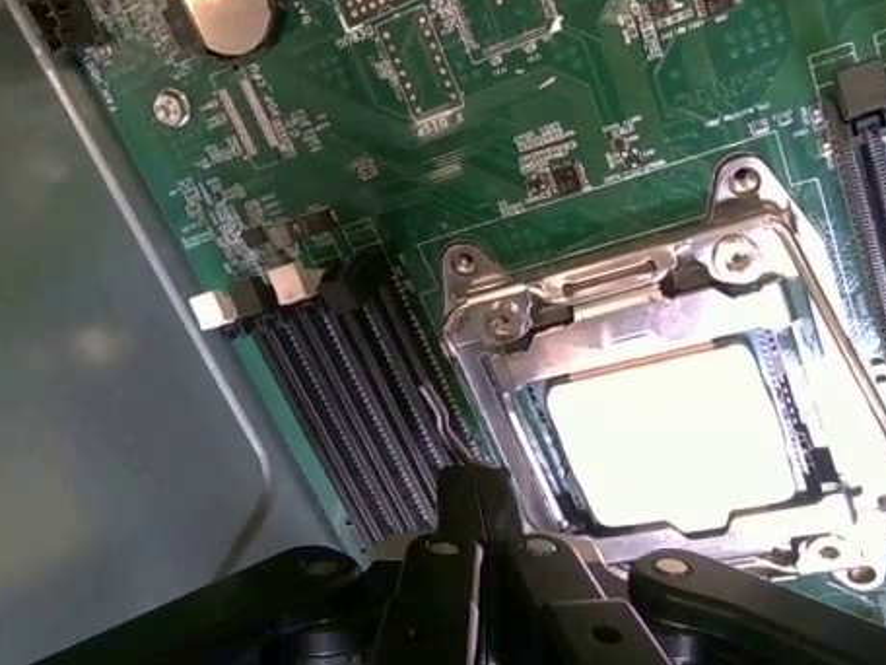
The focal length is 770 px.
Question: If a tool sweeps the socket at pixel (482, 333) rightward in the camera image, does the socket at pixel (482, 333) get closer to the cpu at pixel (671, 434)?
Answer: yes

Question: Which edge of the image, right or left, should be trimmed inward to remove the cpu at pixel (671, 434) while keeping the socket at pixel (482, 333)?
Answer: right

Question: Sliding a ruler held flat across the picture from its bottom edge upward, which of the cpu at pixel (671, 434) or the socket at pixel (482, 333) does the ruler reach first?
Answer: the cpu

